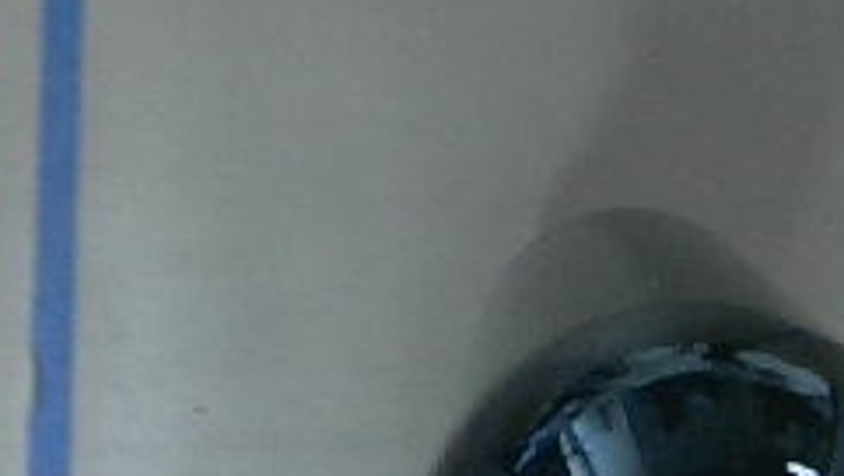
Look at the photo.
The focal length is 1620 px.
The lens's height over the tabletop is 0.414m.
